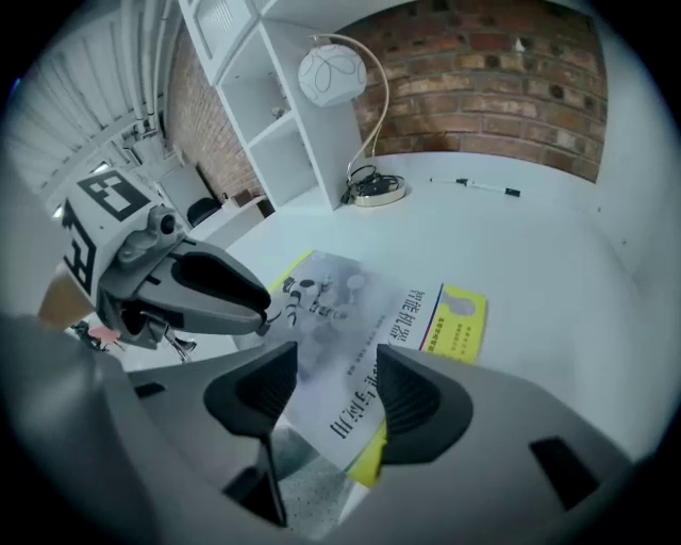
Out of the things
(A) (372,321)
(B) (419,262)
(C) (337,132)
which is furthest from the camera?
(C) (337,132)

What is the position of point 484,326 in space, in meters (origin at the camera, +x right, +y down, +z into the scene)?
(0.136, 0.056, 0.114)

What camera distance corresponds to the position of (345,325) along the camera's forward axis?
159 mm

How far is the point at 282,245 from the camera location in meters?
0.35

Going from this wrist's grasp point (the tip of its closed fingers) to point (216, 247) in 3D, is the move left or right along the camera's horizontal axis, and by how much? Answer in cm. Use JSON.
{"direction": "left", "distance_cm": 12.8}

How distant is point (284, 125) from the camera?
0.30 metres

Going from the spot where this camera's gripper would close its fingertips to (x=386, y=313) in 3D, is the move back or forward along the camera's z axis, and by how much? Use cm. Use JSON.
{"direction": "forward", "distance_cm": 4.8}

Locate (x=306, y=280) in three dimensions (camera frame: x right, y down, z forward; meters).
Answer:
(-0.044, 0.020, 0.221)

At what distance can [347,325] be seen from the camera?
0.519 ft

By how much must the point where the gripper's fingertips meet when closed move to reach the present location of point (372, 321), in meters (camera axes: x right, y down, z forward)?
(0.041, 0.002, 0.047)

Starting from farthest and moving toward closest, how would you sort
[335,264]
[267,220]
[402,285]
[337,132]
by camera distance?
[267,220] > [337,132] > [335,264] > [402,285]

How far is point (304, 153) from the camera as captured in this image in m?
0.56

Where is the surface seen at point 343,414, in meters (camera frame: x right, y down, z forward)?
(0.003, 0.117, 0.100)

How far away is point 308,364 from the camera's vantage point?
0.14 m

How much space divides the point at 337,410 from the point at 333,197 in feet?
1.36

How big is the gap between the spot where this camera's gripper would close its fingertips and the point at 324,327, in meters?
0.06

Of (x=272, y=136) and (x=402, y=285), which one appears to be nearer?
(x=402, y=285)

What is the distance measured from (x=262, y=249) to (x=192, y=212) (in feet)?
7.11

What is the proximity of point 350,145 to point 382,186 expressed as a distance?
175 mm

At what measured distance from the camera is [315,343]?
0.503ft

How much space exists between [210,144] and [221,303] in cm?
188.4

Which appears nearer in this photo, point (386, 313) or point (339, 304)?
point (386, 313)

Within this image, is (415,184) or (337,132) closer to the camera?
(337,132)

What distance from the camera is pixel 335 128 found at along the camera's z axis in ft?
1.09

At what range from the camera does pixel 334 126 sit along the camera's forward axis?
32.8 centimetres

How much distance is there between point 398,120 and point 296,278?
21.65 inches

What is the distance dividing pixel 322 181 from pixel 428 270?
311 millimetres
